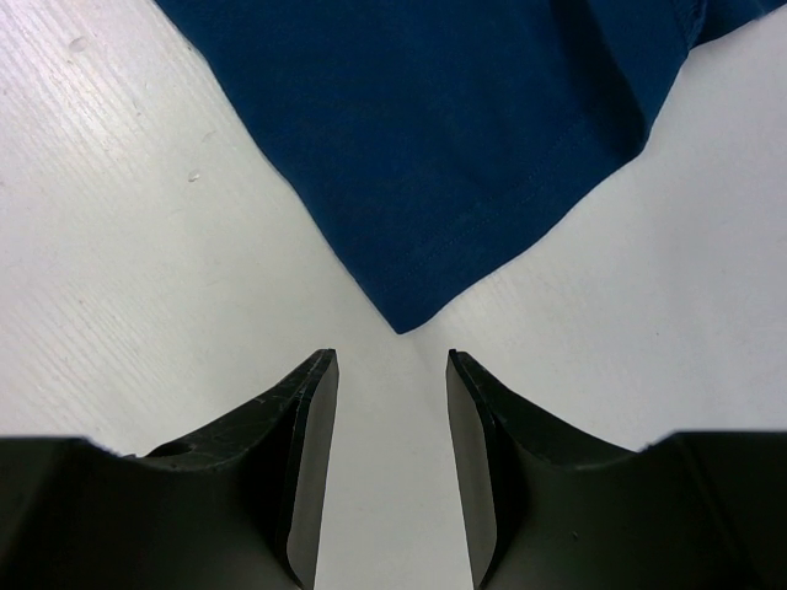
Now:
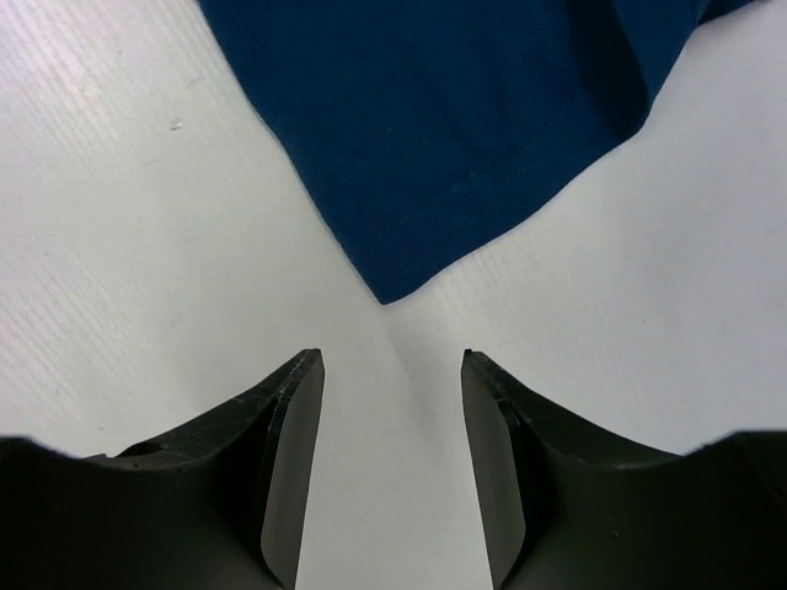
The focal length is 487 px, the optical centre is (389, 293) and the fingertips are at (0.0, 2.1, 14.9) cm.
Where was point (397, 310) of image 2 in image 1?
[412, 337]
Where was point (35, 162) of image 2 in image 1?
[66, 219]
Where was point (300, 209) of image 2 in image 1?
[315, 248]
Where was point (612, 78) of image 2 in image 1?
[610, 105]
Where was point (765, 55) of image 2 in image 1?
[765, 69]
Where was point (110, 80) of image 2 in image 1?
[131, 140]
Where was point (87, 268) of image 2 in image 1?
[119, 314]
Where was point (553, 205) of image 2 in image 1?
[560, 228]
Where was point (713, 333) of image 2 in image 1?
[731, 341]
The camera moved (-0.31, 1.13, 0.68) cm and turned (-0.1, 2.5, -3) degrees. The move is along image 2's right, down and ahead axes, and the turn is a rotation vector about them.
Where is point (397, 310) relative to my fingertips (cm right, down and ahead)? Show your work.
Same point in image 1: (412, 337)
Lens distortion: small
Without the rotation = (412, 337) rotated by (0.1, -2.5, 3) degrees = (388, 337)
Shift in y = 337 - 310 = 27 px
Pixels from centre = 337 - 293 = 44 px
Depth = (focal length * move down - pixels from centre * move ahead) / shift = (487 * 1.13 - 44 * 0.68) / 27 = (550.31 - 29.92) / 27 = 520.39 / 27 = 19.3 cm
Right of the camera = (x - centre x) * depth / focal length = (397 - 389) * 19.3 / 487 = 0.3 cm
Down from the camera = (y - centre y) * depth / focal length = (310 - 293) * 19.3 / 487 = 0.7 cm
From the fingertips = (right, down, depth) - fingertips = (0.3, 0.7, 19.3) - (0.0, 2.1, 14.9) = (0.3, -1.4, 4.4) cm
Would closing now pinch that exact spot? no
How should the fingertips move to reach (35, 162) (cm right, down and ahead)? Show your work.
Same point in image 1: (66, 219)
Lens distortion: small
Without the rotation = (66, 219) rotated by (0.1, -2.5, 3) degrees = (39, 198)
Shift in y = 198 - 162 = 36 px
Pixels from centre = 198 - 293 = -95 px
Depth = (focal length * move down - pixels from centre * move ahead) / shift = (487 * 1.13 - (-95) * 0.68) / 36 = (550.31 - (-64.6)) / 36 = 614.91 / 36 = 17.1 cm
Right of the camera ~ -12.6 cm
Down from the camera ~ -4.7 cm
From the fingertips = (right, down, depth) - fingertips = (-12.6, -4.7, 17.1) - (0.0, 2.1, 14.9) = (-12.6, -6.8, 2.2) cm
Would closing now pinch that exact spot? no
